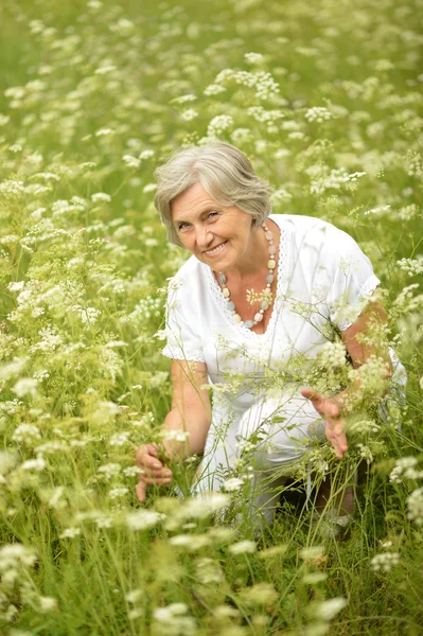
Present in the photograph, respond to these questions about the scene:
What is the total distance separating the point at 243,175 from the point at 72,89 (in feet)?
17.5

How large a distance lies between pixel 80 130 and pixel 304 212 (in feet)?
11.0

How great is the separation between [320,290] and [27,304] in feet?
3.61

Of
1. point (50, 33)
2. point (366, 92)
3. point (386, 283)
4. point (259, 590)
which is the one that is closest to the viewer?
point (259, 590)

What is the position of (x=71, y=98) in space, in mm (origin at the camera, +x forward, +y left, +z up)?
(6344, 1179, 1853)

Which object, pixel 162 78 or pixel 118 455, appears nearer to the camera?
pixel 118 455

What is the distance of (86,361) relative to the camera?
2506 millimetres

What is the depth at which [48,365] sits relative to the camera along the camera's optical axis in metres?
2.50

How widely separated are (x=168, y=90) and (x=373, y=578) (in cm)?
595

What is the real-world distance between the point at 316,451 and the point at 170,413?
707mm

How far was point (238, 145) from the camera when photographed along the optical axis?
4727mm

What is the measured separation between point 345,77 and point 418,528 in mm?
6018

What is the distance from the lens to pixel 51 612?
6.82ft

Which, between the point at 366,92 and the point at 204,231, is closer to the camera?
the point at 204,231

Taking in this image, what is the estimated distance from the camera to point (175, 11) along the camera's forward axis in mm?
8039

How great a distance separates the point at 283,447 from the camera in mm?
2852

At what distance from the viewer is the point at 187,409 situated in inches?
119

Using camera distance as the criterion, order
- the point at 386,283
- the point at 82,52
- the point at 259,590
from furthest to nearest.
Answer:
the point at 82,52 > the point at 386,283 > the point at 259,590

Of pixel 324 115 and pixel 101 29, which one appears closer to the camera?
pixel 324 115

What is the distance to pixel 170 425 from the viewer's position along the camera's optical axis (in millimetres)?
2846

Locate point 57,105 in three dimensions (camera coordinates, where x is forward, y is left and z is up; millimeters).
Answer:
(6266, 1279, 1768)

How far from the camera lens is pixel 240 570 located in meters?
2.34

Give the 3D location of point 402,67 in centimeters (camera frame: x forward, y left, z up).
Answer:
(718, -182, 239)
